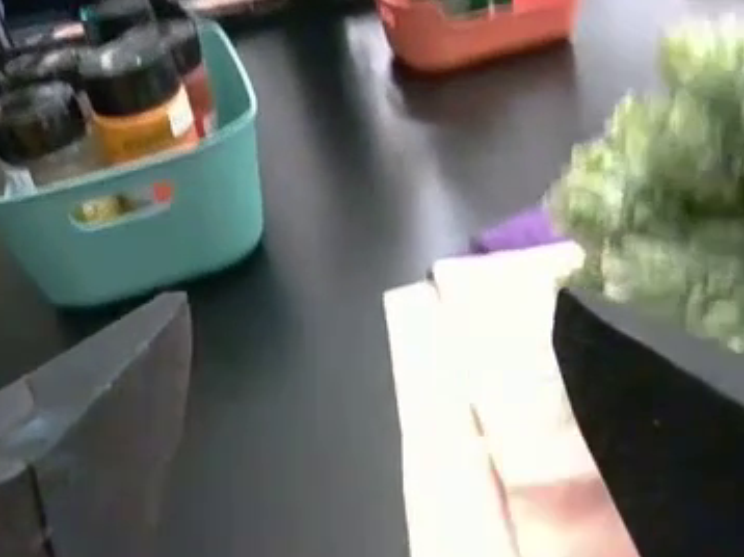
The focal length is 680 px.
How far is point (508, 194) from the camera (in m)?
0.357
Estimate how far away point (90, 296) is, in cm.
34.1
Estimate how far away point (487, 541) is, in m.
0.201
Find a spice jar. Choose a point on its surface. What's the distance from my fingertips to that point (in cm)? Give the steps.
Where the fingertips would meet: at (367, 328), depth ≈ 10.9 cm
Spice jar: at (144, 121), depth ≈ 33.3 cm
Forward = object depth - fingertip depth = 33.3 - 10.9 = 22.4 cm
Right of the fingertips ≈ -8.8 cm
Down from the fingertips ≈ -6.3 cm
Straight-line distance = √(forward² + right² + down²) = √(22.4² + (-8.8)² + (-6.3)²) = 24.9 cm
